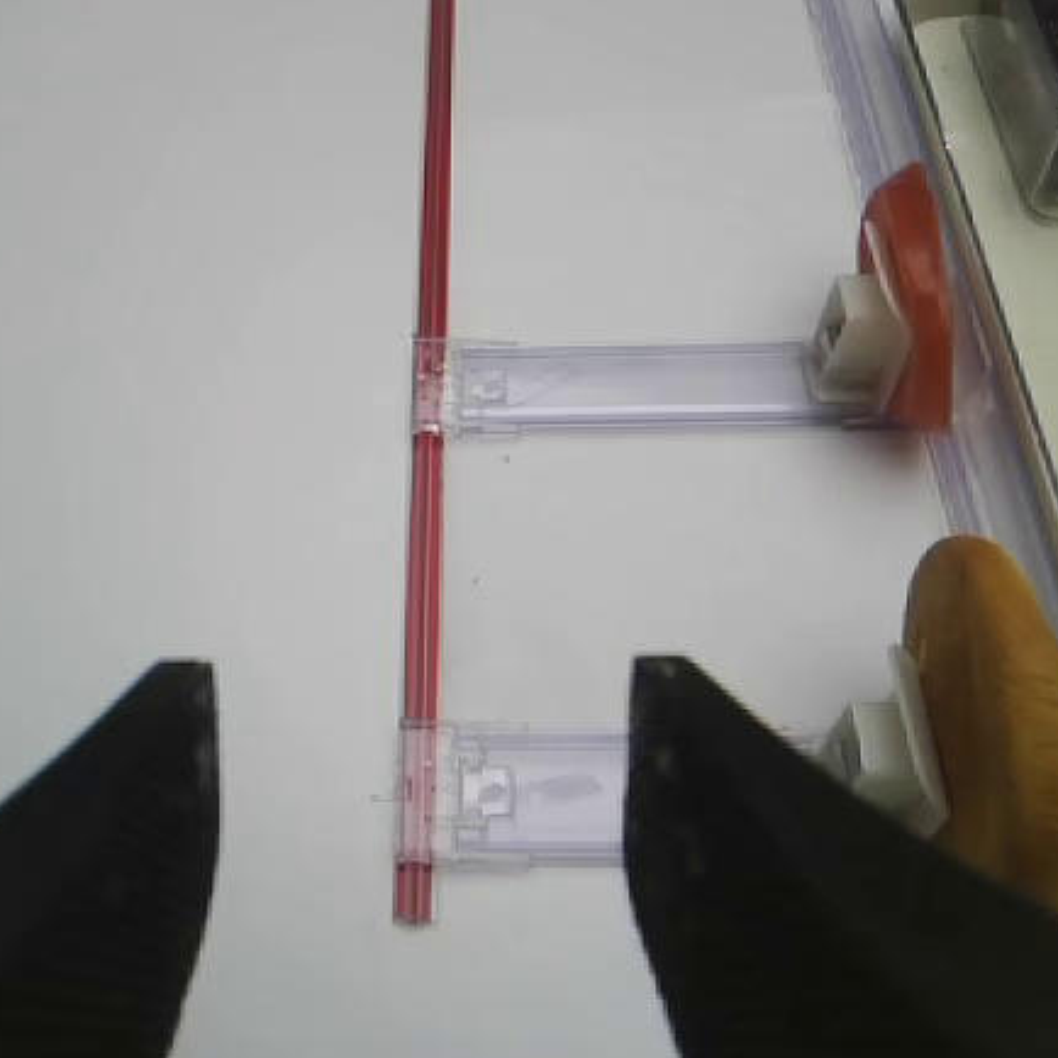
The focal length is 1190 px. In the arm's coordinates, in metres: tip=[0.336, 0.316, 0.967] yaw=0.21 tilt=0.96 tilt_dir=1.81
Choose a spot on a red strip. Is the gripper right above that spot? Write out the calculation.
Red strip: at (425, 535)
Where the gripper would land: (454, 1052)
Offset right in the image: about -0.004 m
Offset up in the image: about 0.147 m
Image right, in the arm's axes = (cos(yaw), sin(yaw)) = (cos(0.21), sin(0.21)) = (0.978, 0.208)
Image up, in the arm's axes = (-sin(yaw), cos(yaw)) = (-0.208, 0.978)
Move = offset right * image right + offset up * image up = -0.004 * (0.978, 0.208) + 0.147 * (-0.208, 0.978) = (-0.034, 0.143) m
Target = tip + move = (0.336, 0.316) + (-0.034, 0.143) = (0.302, 0.459) m
Distance to move = sqrt((-0.034)^2 + 0.143^2) = 0.147 m
Lined up (within 0.02 m)? 0.147 >= 0.02, so no
